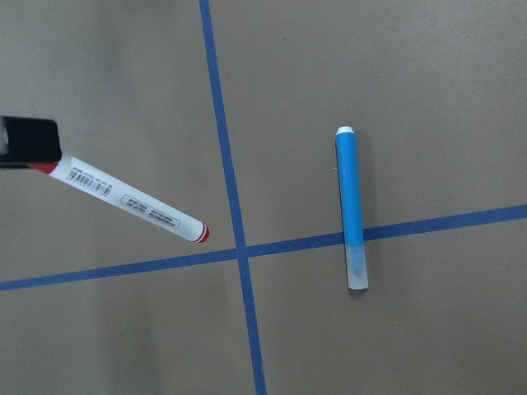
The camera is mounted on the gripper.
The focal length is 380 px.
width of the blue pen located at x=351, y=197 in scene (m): 0.017
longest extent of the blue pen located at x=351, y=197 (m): 0.134
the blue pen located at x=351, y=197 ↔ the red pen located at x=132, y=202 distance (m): 0.171
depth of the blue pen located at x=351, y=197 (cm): 31.0
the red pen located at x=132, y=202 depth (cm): 23.1
